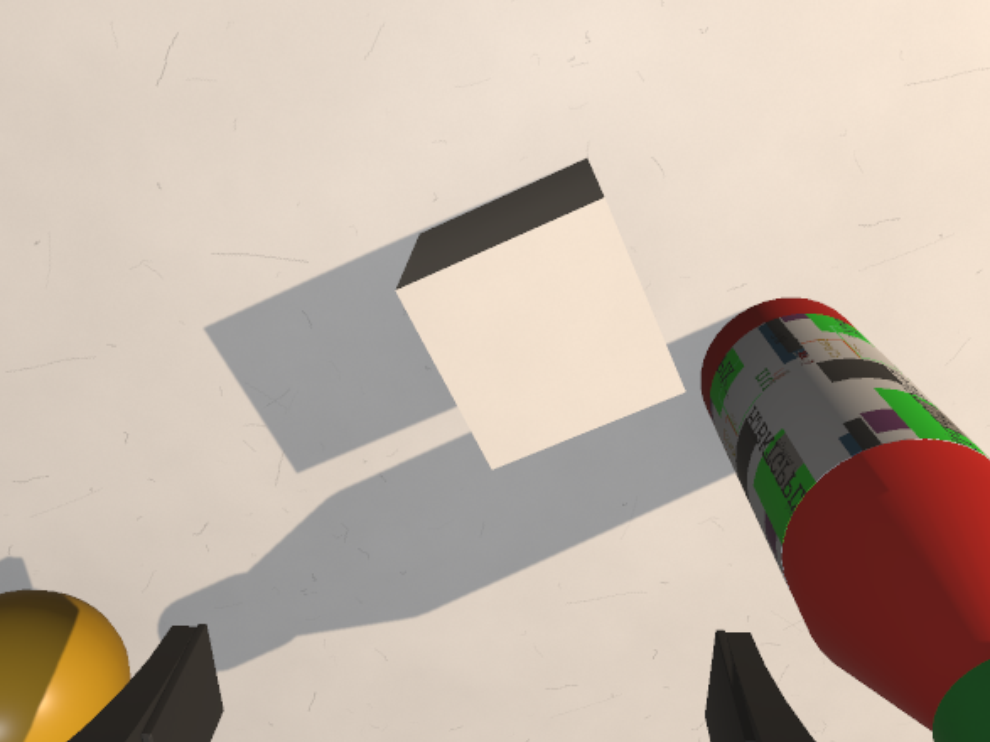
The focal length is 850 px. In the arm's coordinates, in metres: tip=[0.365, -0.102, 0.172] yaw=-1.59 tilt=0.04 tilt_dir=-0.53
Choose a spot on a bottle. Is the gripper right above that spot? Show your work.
Bottle: pixel (898, 537)
Spot straight below the gripper: (486, 388)
Offset right in the image ≈ 0.079 m
Offset up in the image ≈ -0.001 m
Image right, in the arm's axes = (cos(yaw), sin(yaw)) = (cos(-1.59), sin(-1.59)) = (-0.019, -1.000)
Image up, in the arm's axes = (-sin(yaw), cos(yaw)) = (1.000, -0.019)
Move = offset right × image right + offset up × image up = 0.079 × (-0.019, -1.000) + (-0.001) × (1.000, -0.019) = (-0.003, -0.079) m
Goal = tip + move = (0.365, -0.102) + (-0.003, -0.079) = (0.362, -0.181) m
Distance to move = √((-0.003)² + (-0.079)²) = 0.079 m
Lined up (within 0.02 m)? 0.079 ≥ 0.02, so no
